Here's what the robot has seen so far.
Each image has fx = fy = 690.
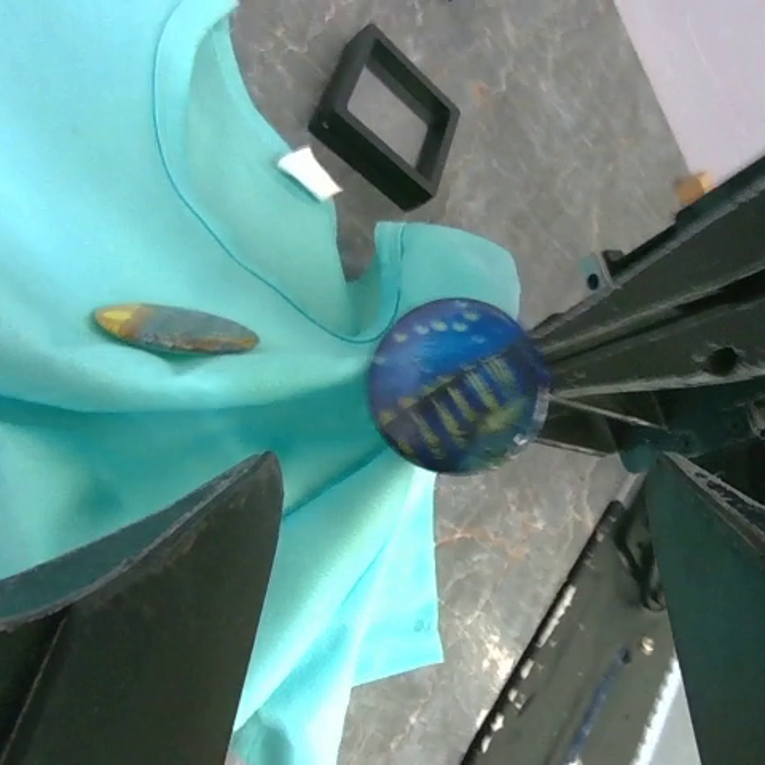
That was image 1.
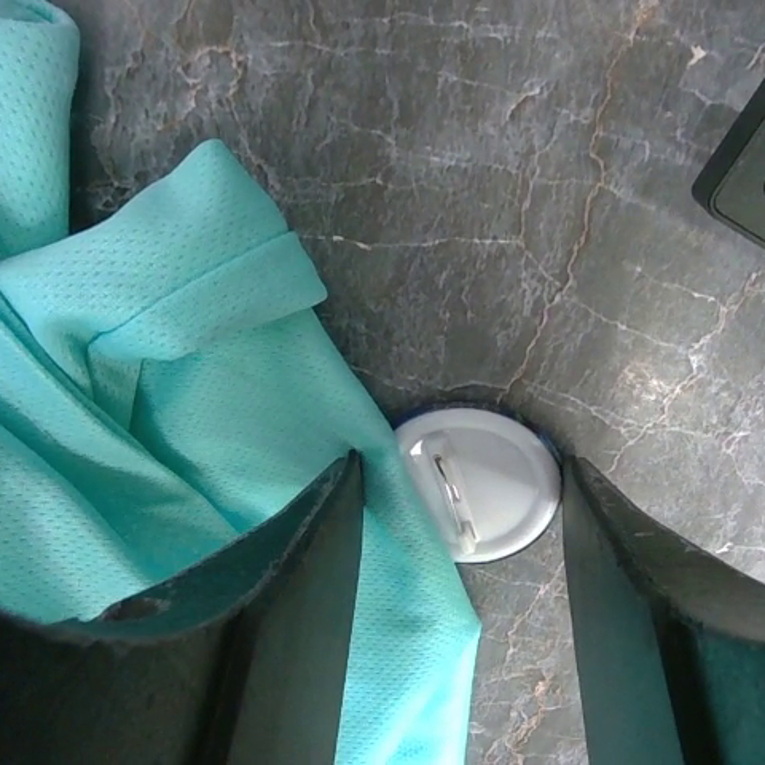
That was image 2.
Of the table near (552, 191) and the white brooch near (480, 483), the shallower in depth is the table.
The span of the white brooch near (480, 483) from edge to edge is 3.0 cm.
